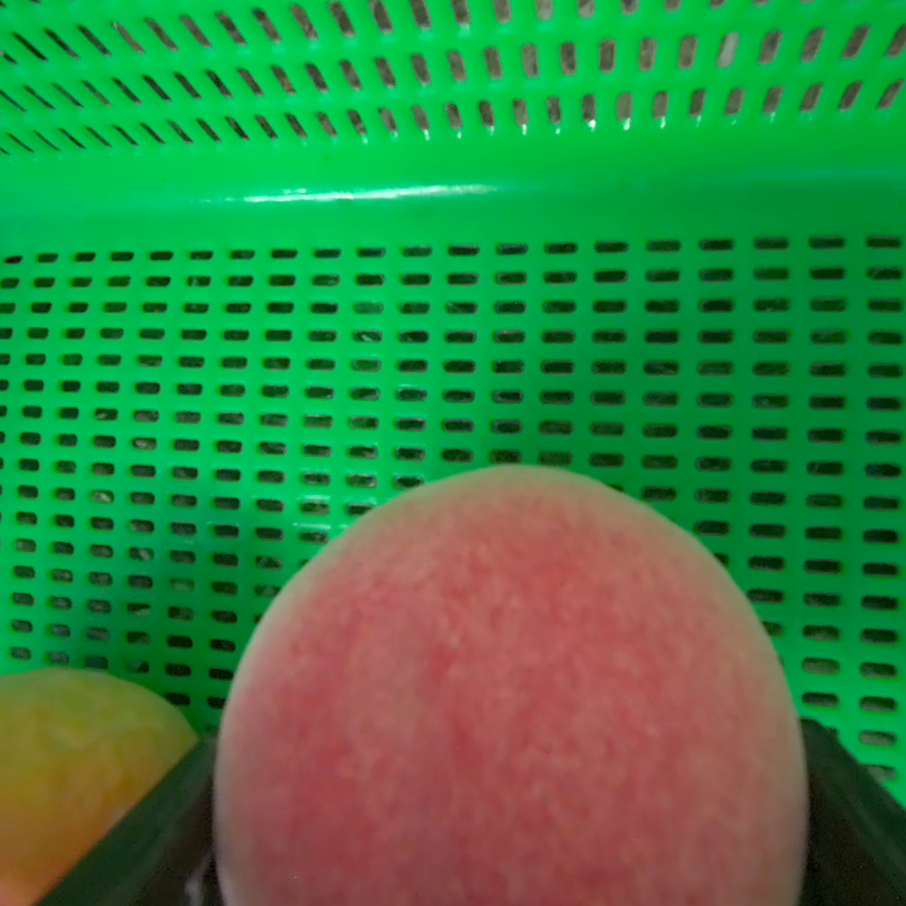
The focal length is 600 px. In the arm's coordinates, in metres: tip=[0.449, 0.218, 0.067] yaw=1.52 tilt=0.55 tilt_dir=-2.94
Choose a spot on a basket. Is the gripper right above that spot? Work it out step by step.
Basket: at (190, 209)
Spot straight below the gripper: (546, 660)
Offset right in the image ≈ -0.092 m
Offset up in the image ≈ 0.102 m
Image right, in the arm's axes = (cos(yaw), sin(yaw)) = (cos(1.52), sin(1.52)) = (0.051, 0.999)
Image up, in the arm's axes = (-sin(yaw), cos(yaw)) = (-0.999, 0.051)
Move = offset right × image right + offset up × image up = -0.092 × (0.051, 0.999) + 0.102 × (-0.999, 0.051) = (-0.107, -0.087) m
New position = tip + move = (0.449, 0.218) + (-0.107, -0.087) = (0.342, 0.131) m
Distance to move = √((-0.107)² + (-0.087)²) = 0.138 m
Lined up (within 0.02 m)? 0.138 ≥ 0.02, so no
